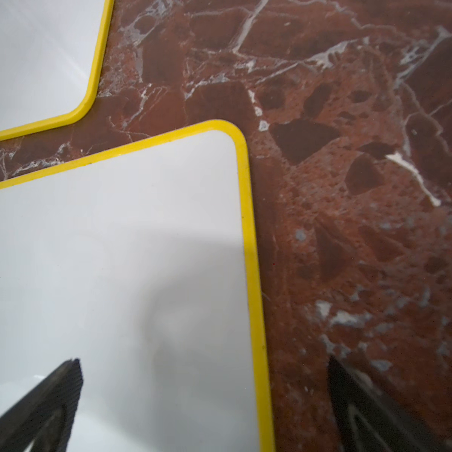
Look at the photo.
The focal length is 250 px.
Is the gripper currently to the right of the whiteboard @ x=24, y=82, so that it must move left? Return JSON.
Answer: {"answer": true}
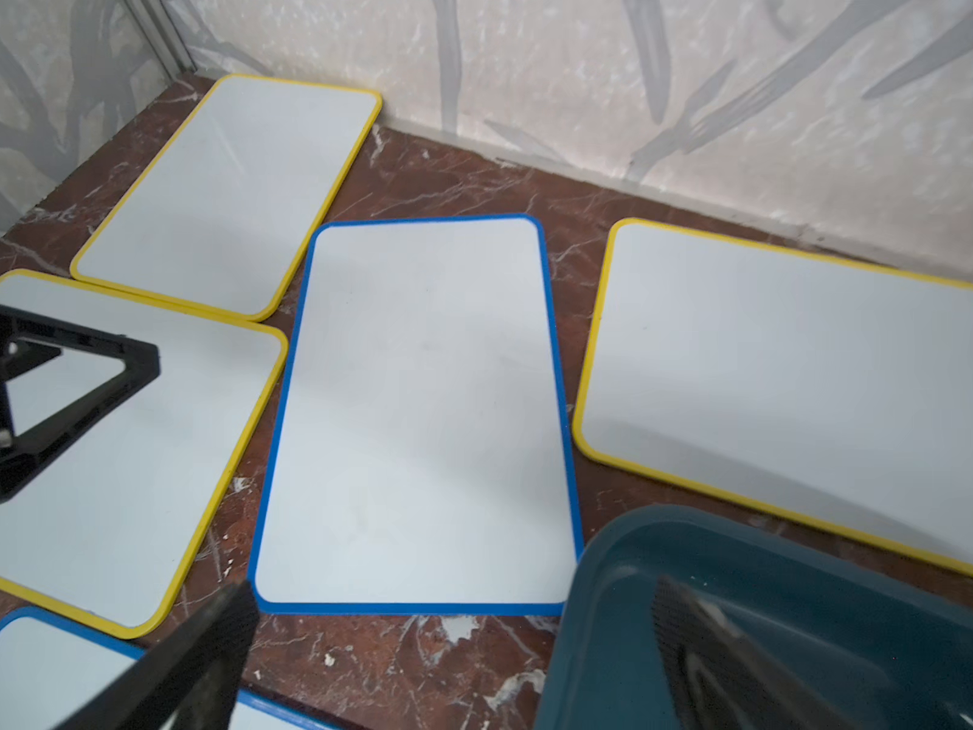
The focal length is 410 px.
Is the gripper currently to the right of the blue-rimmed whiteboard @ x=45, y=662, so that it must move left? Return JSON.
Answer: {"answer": true}
